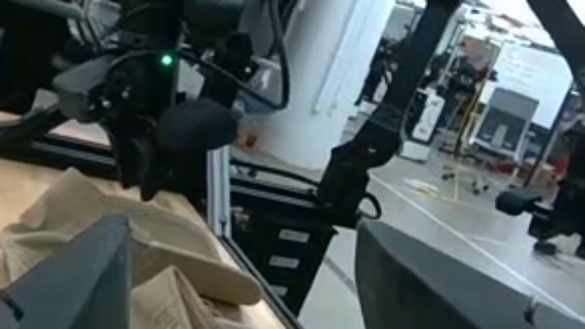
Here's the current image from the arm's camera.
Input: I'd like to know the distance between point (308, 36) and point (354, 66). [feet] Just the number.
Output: 1.0
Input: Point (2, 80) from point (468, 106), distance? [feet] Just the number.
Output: 11.0
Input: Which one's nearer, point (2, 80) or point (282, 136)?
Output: point (2, 80)
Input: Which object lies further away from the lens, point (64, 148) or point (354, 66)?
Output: point (354, 66)
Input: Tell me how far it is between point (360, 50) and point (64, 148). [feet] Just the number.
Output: 10.4
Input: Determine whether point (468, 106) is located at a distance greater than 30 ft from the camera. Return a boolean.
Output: false
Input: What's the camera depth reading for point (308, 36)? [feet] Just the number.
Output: 12.4
